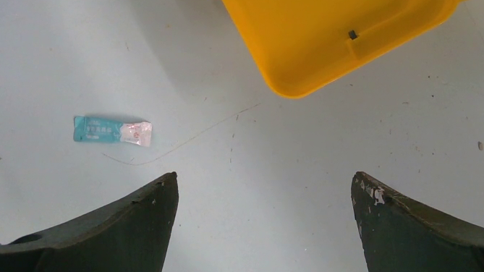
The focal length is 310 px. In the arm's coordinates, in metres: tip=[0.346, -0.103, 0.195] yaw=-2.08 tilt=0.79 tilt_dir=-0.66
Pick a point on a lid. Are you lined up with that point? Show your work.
Lid: at (323, 17)
Where the gripper would land if lowered straight down: (239, 142)
Offset right in the picture ~ 0.063 m
Offset up in the picture ~ 0.106 m
Picture right, in the arm's axes = (cos(yaw), sin(yaw)) = (cos(-2.08), sin(-2.08)) = (-0.487, -0.873)
Picture up, in the arm's axes = (-sin(yaw), cos(yaw)) = (0.873, -0.487)
Move = offset right * picture right + offset up * picture up = 0.063 * (-0.487, -0.873) + 0.106 * (0.873, -0.487) = (0.062, -0.107) m
Target = tip + move = (0.346, -0.103) + (0.062, -0.107) = (0.408, -0.210) m
Length of the move = sqrt(0.062**2 + (-0.107)**2) = 0.124 m
Lined up (within 0.02 m)? 0.124 >= 0.02, so no
